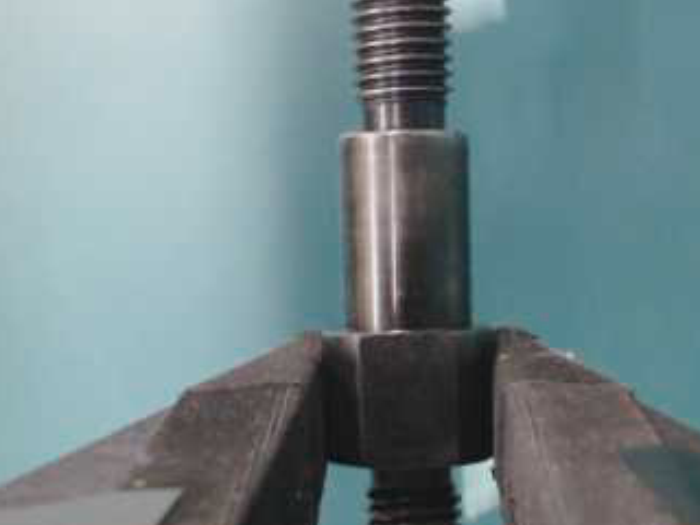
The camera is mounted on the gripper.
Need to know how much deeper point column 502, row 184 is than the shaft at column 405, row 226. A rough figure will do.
0.08 metres
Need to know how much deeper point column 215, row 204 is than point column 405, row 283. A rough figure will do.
0.09 metres
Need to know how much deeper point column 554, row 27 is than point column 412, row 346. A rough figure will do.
0.10 metres
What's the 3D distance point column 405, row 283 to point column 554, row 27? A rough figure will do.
0.11 metres
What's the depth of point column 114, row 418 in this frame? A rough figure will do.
0.24 metres
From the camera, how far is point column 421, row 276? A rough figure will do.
0.16 metres
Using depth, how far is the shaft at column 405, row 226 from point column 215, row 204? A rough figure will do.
0.09 metres
